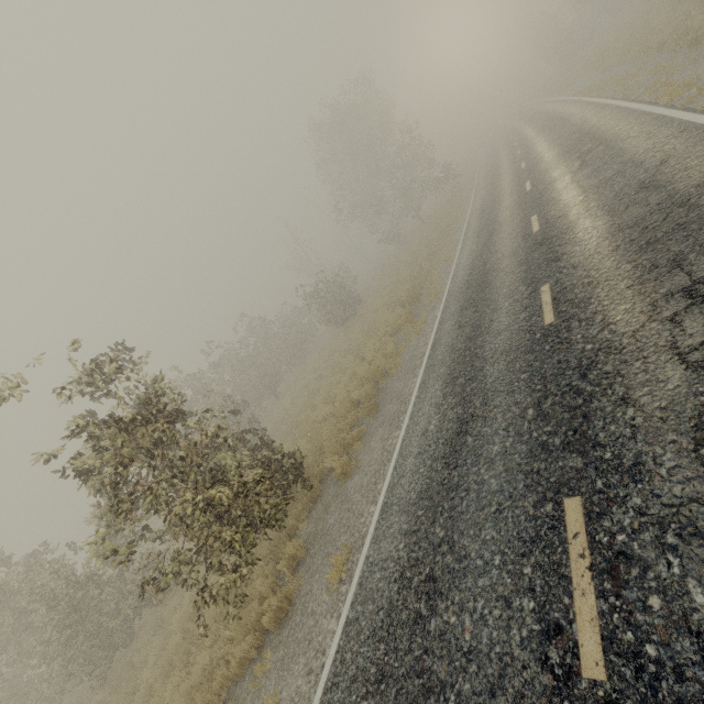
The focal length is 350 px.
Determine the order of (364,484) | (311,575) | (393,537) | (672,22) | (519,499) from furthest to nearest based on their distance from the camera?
(672,22) → (364,484) → (311,575) → (393,537) → (519,499)

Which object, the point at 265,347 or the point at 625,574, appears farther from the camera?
the point at 265,347

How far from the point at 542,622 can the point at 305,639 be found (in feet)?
14.4

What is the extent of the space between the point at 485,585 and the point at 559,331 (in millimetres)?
4067

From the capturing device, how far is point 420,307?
1507 centimetres

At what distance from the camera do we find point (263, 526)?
21.0 ft

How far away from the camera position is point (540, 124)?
22844mm

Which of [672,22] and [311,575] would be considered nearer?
[311,575]

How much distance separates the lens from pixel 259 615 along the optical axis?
702 cm

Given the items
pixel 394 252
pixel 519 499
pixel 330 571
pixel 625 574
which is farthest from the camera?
pixel 394 252

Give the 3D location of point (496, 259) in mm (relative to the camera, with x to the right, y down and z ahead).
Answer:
(4498, -2890, 10945)

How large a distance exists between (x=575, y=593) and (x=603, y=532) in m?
0.59

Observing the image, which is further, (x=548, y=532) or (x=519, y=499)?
(x=519, y=499)

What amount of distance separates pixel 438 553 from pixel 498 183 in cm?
2066

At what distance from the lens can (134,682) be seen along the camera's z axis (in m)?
9.81

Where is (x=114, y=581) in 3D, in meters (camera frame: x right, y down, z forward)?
(-8.35, 8.08, 12.40)

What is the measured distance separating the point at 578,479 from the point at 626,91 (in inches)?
683

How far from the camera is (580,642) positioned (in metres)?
2.80

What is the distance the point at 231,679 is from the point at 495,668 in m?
6.04

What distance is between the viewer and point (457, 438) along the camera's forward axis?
604 centimetres

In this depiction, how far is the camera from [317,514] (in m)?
8.80

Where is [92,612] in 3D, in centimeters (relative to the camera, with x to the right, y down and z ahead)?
(-845, 849, 1148)
